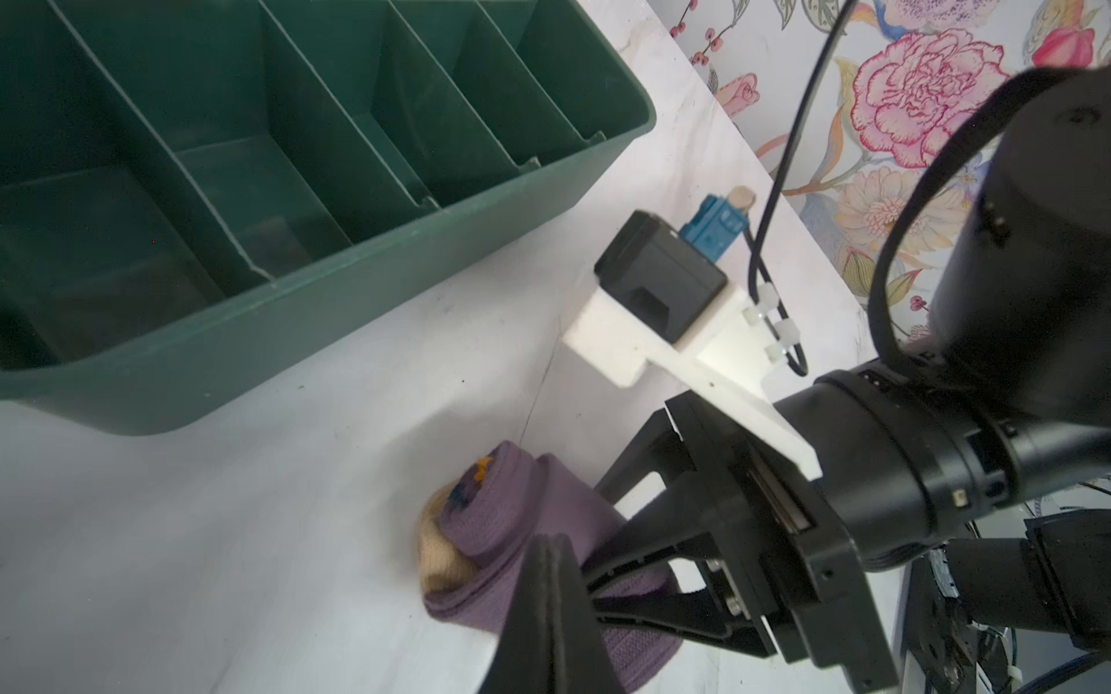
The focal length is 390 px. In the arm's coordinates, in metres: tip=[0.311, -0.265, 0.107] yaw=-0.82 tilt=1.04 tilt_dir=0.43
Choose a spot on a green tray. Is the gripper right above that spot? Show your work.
Green tray: at (241, 150)
Spot straight below the gripper: (467, 562)
Offset right in the image ≈ -0.122 m
Offset up in the image ≈ 0.168 m
Image right, in the arm's axes = (cos(yaw), sin(yaw)) = (cos(-0.82), sin(-0.82)) = (0.682, -0.731)
Image up, in the arm's axes = (-sin(yaw), cos(yaw)) = (0.731, 0.682)
Move = offset right * image right + offset up * image up = -0.122 * (0.682, -0.731) + 0.168 * (0.731, 0.682) = (0.040, 0.204) m
Goal = tip + move = (0.311, -0.265) + (0.040, 0.204) = (0.351, -0.061) m
Length of the move = sqrt(0.040^2 + 0.204^2) = 0.208 m
Lined up (within 0.02 m)? 0.208 >= 0.02, so no
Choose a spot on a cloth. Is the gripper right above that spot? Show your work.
Cloth: at (530, 499)
Spot straight below the gripper: (467, 562)
Offset right in the image ≈ 0.018 m
Offset up in the image ≈ 0.020 m
Image right, in the arm's axes = (cos(yaw), sin(yaw)) = (cos(-0.82), sin(-0.82)) = (0.682, -0.731)
Image up, in the arm's axes = (-sin(yaw), cos(yaw)) = (0.731, 0.682)
Move = offset right * image right + offset up * image up = 0.018 * (0.682, -0.731) + 0.020 * (0.731, 0.682) = (0.027, 0.000) m
Goal = tip + move = (0.311, -0.265) + (0.027, 0.000) = (0.338, -0.265) m
Length of the move = sqrt(0.027^2 + 0.000^2) = 0.027 m
Lined up (within 0.02 m)? 0.027 >= 0.02, so no
